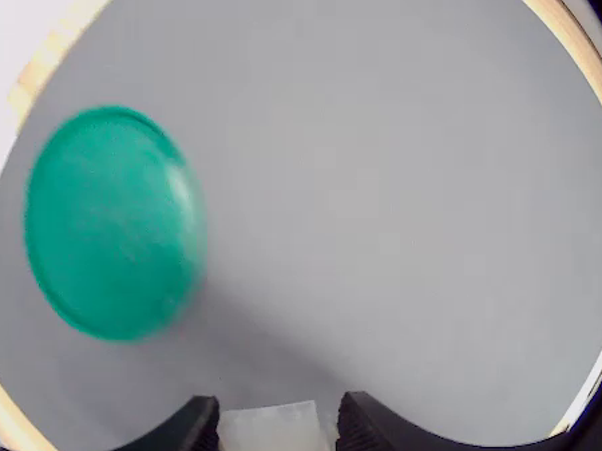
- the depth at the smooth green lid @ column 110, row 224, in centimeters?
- approximately 12.4 cm
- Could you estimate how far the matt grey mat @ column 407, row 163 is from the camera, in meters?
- approximately 0.127 m
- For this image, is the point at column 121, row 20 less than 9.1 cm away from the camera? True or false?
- false
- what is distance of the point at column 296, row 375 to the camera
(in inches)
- approximately 4.9 in
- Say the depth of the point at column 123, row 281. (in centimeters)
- approximately 12.3 cm
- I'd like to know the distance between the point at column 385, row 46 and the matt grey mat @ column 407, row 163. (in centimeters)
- approximately 4.8 cm
